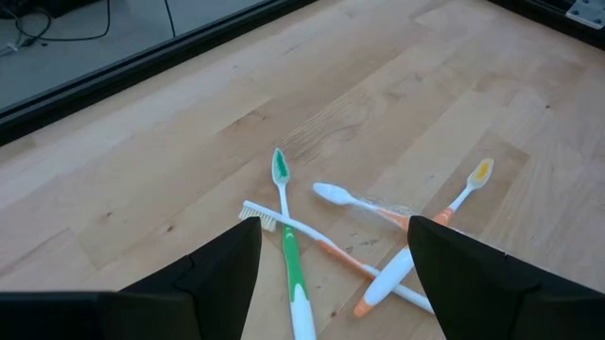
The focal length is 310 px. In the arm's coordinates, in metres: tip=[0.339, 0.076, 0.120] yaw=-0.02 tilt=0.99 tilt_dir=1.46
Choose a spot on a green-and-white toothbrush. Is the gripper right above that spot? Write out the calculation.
Green-and-white toothbrush: pixel (305, 325)
Going straight down, the gripper lands at: (297, 306)
Gap right in the image ≈ 0.006 m
Gap up in the image ≈ -0.012 m
Image right, in the arm's axes = (cos(yaw), sin(yaw)) = (cos(-0.02), sin(-0.02)) = (1.000, -0.020)
Image up, in the arm's axes = (-sin(yaw), cos(yaw)) = (0.020, 1.000)
Move = gap right × image right + gap up × image up = 0.006 × (1.000, -0.020) + (-0.012) × (0.020, 1.000) = (0.006, -0.012) m
Target = tip + move = (0.339, 0.076) + (0.006, -0.012) = (0.345, 0.064) m
Distance to move = √(0.006² + (-0.012)²) = 0.013 m
Lined up (within 0.02 m)? 0.013 < 0.02, so yes
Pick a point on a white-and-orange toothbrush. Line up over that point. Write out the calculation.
White-and-orange toothbrush: pixel (395, 270)
Going straight down, the gripper lands at: (297, 306)
Gap right in the image ≈ 0.070 m
Gap up in the image ≈ 0.023 m
Image right, in the arm's axes = (cos(yaw), sin(yaw)) = (cos(-0.02), sin(-0.02)) = (1.000, -0.020)
Image up, in the arm's axes = (-sin(yaw), cos(yaw)) = (0.020, 1.000)
Move = gap right × image right + gap up × image up = 0.070 × (1.000, -0.020) + 0.023 × (0.020, 1.000) = (0.070, 0.022) m
Target = tip + move = (0.339, 0.076) + (0.070, 0.022) = (0.409, 0.098) m
Distance to move = √(0.070² + 0.022²) = 0.073 m
Lined up before moving (within 0.02 m)? 0.073 ≥ 0.02, so no
